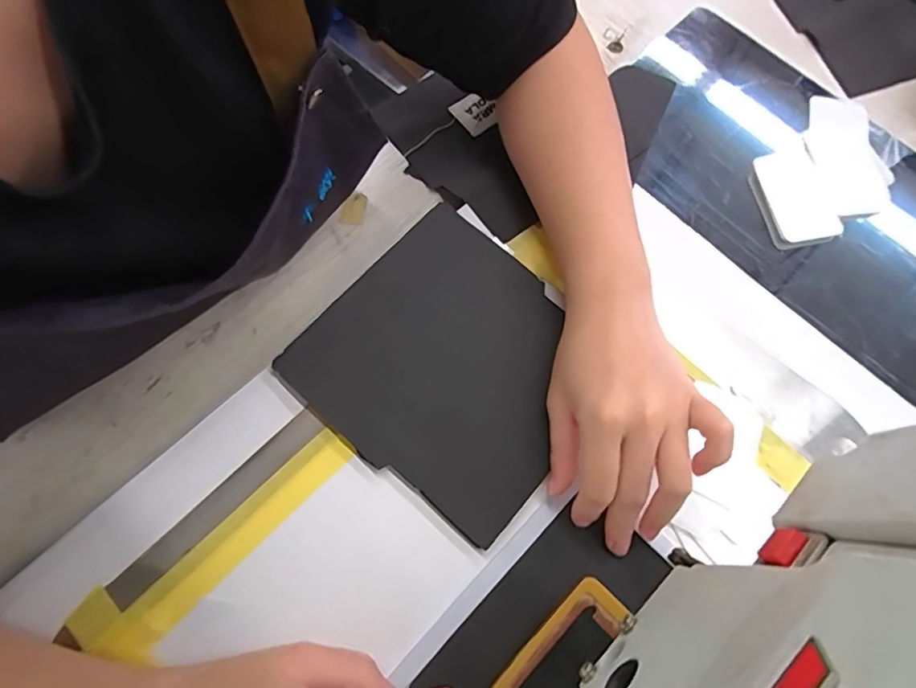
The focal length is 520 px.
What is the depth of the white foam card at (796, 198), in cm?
35.9
